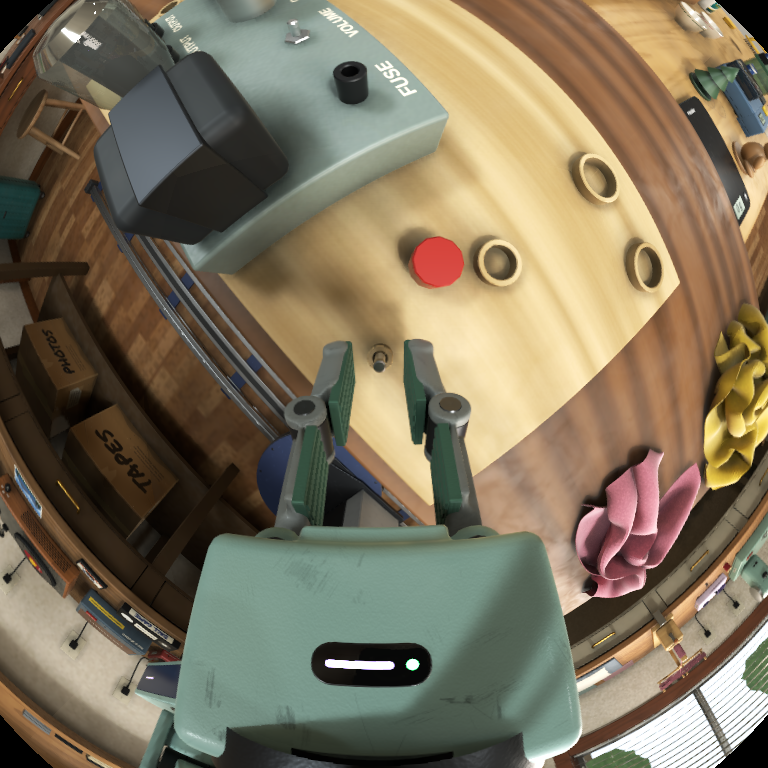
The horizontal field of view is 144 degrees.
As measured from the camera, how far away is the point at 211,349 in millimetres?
1073

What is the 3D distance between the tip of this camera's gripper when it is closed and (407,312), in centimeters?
5.8

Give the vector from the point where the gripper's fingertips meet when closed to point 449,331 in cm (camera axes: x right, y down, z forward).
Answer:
(4.2, -3.0, 4.2)

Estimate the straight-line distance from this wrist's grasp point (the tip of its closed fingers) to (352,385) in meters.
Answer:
0.015

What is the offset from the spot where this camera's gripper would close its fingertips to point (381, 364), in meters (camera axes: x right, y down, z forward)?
(0.001, -0.008, 0.015)

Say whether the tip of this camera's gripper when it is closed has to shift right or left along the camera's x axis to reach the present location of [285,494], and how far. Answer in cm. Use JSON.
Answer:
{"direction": "left", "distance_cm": 2.4}

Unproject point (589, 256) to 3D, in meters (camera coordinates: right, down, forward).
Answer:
(0.141, -0.087, 0.163)

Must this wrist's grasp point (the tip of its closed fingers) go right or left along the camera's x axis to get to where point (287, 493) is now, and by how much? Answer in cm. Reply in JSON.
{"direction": "left", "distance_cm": 2.4}

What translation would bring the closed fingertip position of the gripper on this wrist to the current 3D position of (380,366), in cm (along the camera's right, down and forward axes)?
(0.1, -0.7, 1.5)

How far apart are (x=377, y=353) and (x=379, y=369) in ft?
0.082

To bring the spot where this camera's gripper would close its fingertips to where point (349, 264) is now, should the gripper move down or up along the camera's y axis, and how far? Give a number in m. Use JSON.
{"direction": "up", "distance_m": 0.068}

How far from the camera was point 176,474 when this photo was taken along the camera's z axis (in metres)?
1.007

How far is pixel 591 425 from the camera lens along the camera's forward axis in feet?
0.689

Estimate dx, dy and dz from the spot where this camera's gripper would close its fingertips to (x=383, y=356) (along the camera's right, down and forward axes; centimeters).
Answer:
(0.2, -1.3, 3.1)

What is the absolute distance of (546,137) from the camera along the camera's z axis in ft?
0.460

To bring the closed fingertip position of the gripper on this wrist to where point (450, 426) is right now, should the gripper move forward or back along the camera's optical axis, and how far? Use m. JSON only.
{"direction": "back", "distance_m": 0.039}

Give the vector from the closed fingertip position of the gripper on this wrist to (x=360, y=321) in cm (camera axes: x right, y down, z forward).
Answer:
(-1.1, -3.5, 4.1)

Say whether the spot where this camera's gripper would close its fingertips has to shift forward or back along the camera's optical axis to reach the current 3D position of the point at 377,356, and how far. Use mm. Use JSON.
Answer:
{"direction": "forward", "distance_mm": 28}
